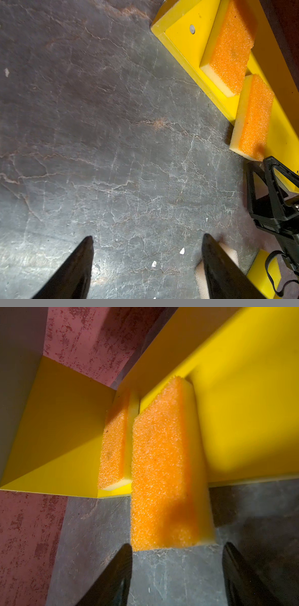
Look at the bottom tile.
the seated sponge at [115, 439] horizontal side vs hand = left
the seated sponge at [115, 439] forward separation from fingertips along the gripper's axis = 0.140 m
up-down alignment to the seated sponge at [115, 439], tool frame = up 0.007 m
